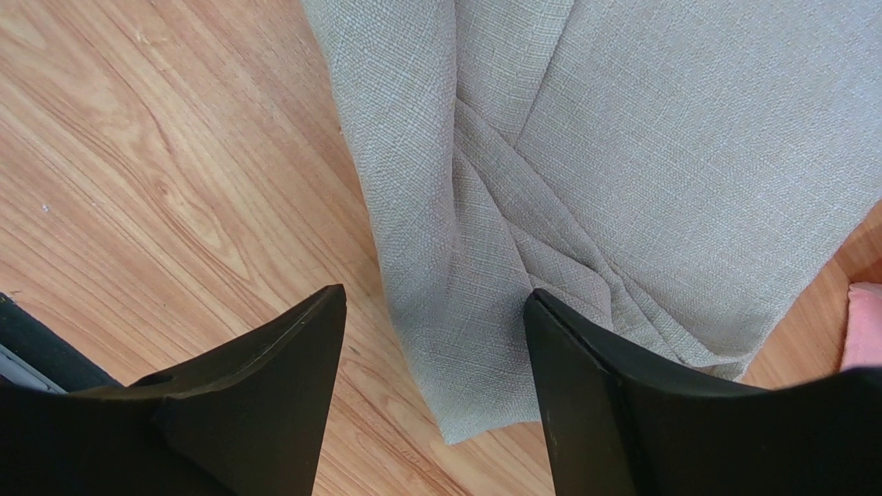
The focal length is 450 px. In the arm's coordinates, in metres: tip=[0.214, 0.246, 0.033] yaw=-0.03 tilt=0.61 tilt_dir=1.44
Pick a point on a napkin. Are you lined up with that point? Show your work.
Napkin: pixel (641, 145)
Spot straight below the gripper: (433, 297)
Offset right in the image ~ 0.076 m
Offset up in the image ~ 0.048 m
Image right, in the arm's axes = (cos(yaw), sin(yaw)) = (cos(-0.03), sin(-0.03)) = (1.000, -0.030)
Image up, in the arm's axes = (-sin(yaw), cos(yaw)) = (0.030, 1.000)
Move = offset right * image right + offset up * image up = 0.076 * (1.000, -0.030) + 0.048 * (0.030, 1.000) = (0.077, 0.046) m
Goal = tip + move = (0.214, 0.246) + (0.077, 0.046) = (0.291, 0.292) m
Distance to move = sqrt(0.077**2 + 0.046**2) = 0.090 m
Lined up (within 0.02 m)? 0.090 >= 0.02, so no
